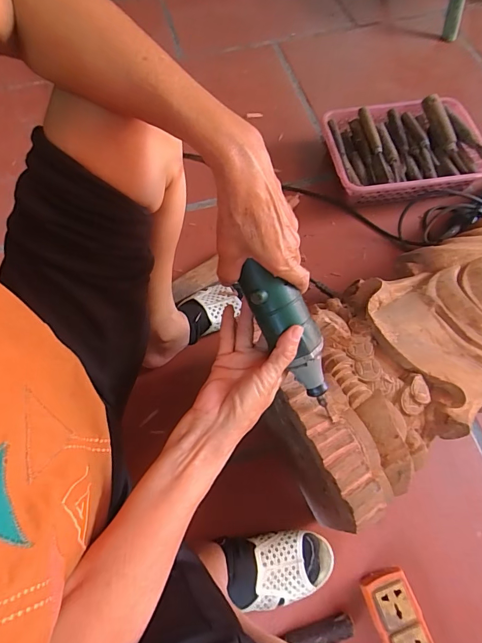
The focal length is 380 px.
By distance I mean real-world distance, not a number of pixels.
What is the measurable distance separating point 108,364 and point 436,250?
506 millimetres

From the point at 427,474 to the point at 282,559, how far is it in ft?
0.88

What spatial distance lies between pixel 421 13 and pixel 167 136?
1.17 meters

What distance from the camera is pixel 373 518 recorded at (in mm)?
399

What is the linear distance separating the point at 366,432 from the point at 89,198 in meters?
0.37

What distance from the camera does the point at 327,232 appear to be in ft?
2.61

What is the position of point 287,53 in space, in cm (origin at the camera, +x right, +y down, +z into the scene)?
(13.1, -75.0, 103.2)

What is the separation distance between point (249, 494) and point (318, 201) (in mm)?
601

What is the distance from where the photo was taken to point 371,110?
32.46 inches

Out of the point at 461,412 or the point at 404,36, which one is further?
the point at 404,36

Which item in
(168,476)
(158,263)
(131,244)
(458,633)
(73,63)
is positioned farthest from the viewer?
(458,633)

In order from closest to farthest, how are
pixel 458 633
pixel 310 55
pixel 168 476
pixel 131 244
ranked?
pixel 168 476
pixel 131 244
pixel 458 633
pixel 310 55

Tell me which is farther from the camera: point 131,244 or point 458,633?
point 458,633

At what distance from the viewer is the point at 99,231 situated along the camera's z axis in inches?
13.77

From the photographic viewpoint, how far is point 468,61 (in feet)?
3.20

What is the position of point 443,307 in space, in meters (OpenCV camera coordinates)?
(0.275, -0.020, 0.512)

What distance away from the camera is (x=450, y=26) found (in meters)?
0.99

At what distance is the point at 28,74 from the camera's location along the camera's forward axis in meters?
1.03

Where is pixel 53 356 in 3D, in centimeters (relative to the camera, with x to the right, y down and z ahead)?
(-16.3, 3.0, 33.2)

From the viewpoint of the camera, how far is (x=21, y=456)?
28.0 centimetres

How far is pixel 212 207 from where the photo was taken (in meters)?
0.82

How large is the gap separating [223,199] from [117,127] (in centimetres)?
11.2

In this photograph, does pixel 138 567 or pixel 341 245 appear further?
pixel 341 245
